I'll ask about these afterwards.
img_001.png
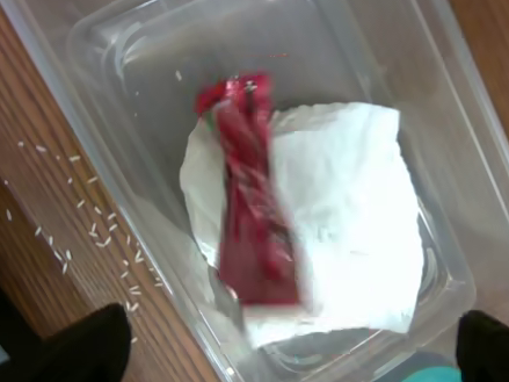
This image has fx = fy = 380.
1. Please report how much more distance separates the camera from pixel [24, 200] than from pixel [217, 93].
approx. 0.042 meters
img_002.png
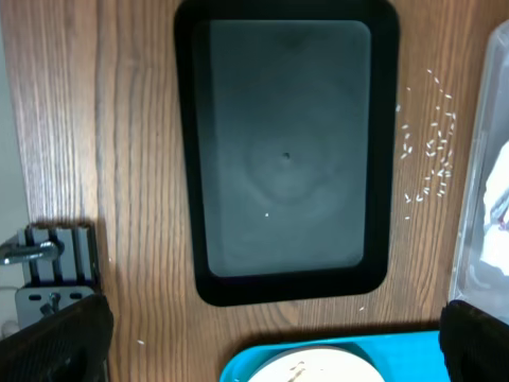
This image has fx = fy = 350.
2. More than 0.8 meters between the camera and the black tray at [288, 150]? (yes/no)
no
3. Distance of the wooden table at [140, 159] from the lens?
approx. 0.331 meters
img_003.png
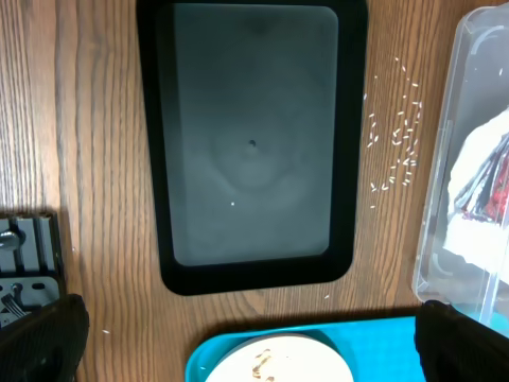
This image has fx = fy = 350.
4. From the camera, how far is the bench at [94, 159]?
approx. 0.316 meters
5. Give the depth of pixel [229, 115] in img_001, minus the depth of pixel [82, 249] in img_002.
-0.107 meters
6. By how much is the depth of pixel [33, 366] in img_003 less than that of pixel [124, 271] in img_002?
0.281 meters
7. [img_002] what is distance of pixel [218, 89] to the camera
approx. 0.319 meters
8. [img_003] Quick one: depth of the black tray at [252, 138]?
approx. 0.334 meters
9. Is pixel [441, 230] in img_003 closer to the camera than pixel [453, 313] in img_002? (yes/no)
no
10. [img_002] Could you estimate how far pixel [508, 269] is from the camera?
approx. 0.358 meters
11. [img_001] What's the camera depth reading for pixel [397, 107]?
approx. 0.278 meters
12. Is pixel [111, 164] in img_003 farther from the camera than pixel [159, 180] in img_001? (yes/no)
yes
